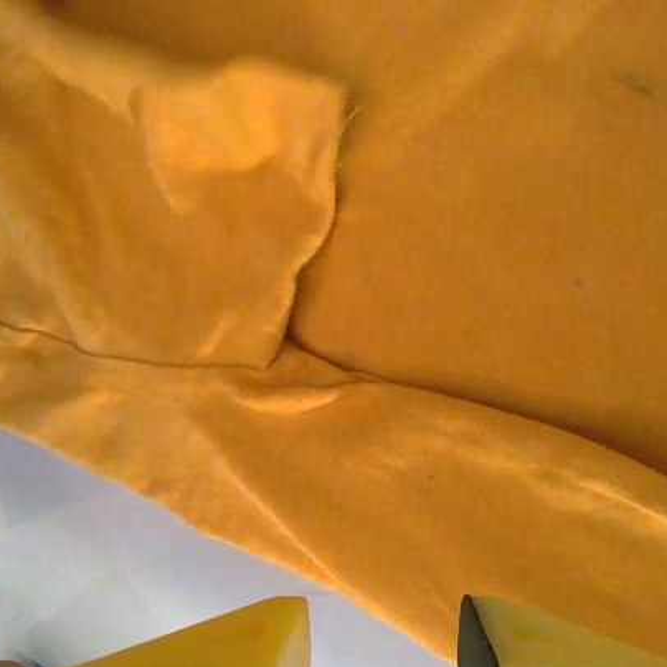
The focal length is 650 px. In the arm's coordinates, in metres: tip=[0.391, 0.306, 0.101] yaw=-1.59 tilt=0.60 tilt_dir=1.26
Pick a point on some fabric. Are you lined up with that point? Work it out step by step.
Fabric: at (618, 227)
Where the gripper would land if it went straight down: (558, 461)
Offset right in the image ≈ 0.006 m
Offset up in the image ≈ 0.053 m
Image right, in the arm's axes = (cos(yaw), sin(yaw)) = (cos(-1.59), sin(-1.59)) = (-0.019, -1.000)
Image up, in the arm's axes = (-sin(yaw), cos(yaw)) = (1.000, -0.019)
Move = offset right × image right + offset up × image up = 0.006 × (-0.019, -1.000) + 0.053 × (1.000, -0.019) = (0.053, -0.007) m
New position = tip + move = (0.391, 0.306) + (0.053, -0.007) = (0.444, 0.299) m
Length of the move = √(0.053² + (-0.007)²) = 0.053 m
Lined up (within 0.02 m)? 0.053 ≥ 0.02, so no
